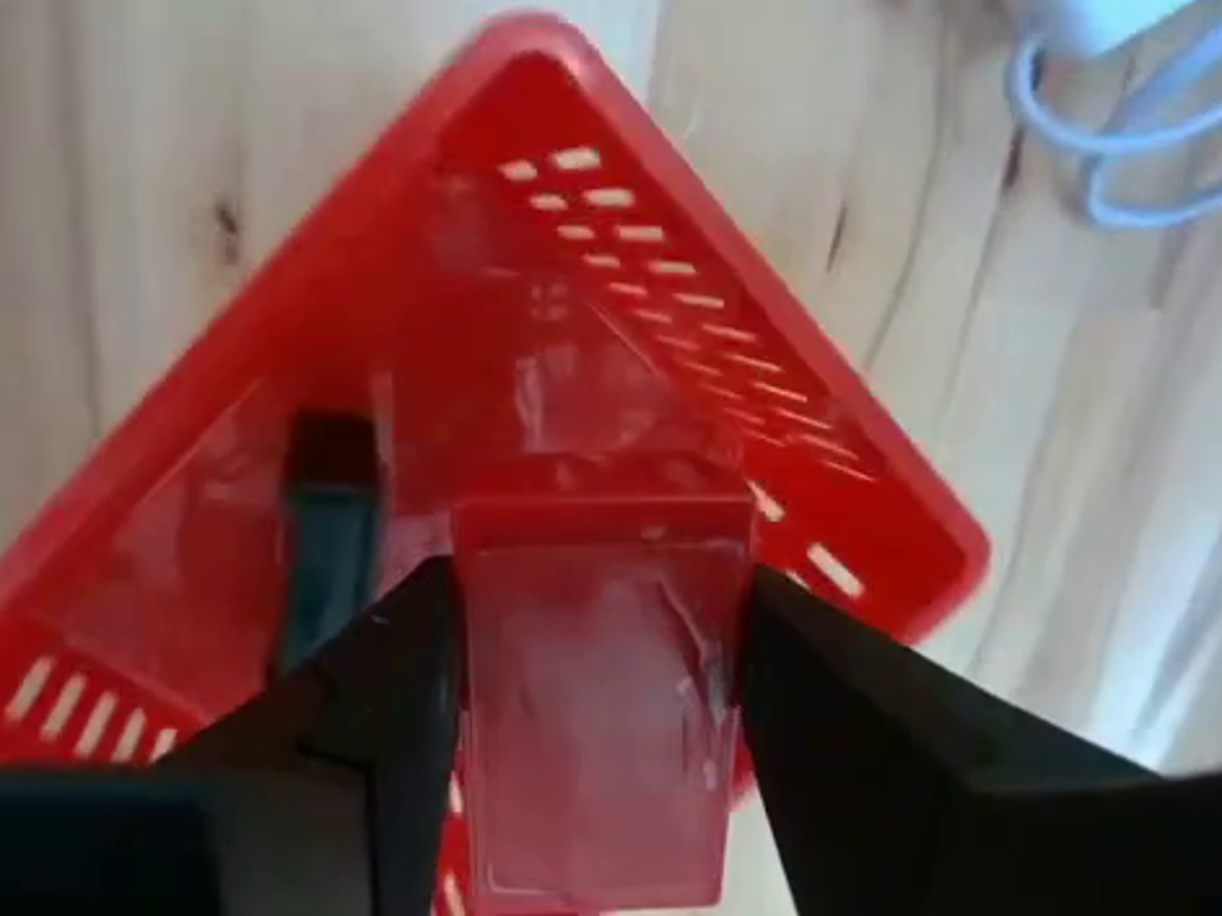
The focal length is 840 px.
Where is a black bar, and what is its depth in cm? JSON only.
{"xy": [325, 512], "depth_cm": 13.1}
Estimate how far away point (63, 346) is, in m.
0.149
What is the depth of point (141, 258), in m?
0.147
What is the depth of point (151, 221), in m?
0.145
